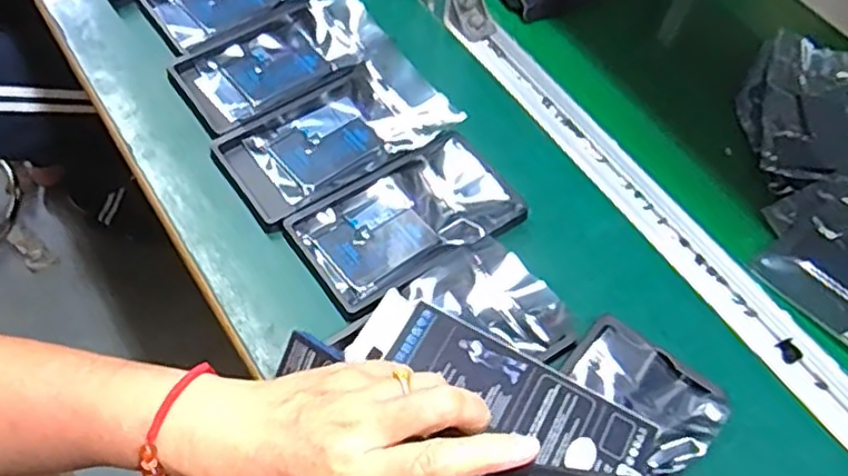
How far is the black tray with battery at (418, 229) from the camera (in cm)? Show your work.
Edge pixels: (316, 276), (493, 172)
Real size ≈ 15.1 cm
Size in pixels = √((493 − 316)² + (276 − 172)²) = 205 px
Focal length ≈ 710 px
Distance = focal length × real size / size in pixels = 710 × 15.1 / 205 = 52.3 cm
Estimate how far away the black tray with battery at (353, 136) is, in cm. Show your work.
Edge pixels: (239, 194), (429, 83)
Real size ≈ 17.1 cm
Size in pixels = √((429 − 239)² + (194 − 83)²) = 220 px
Distance = focal length × real size / size in pixels = 710 × 17.1 / 220 = 55.2 cm
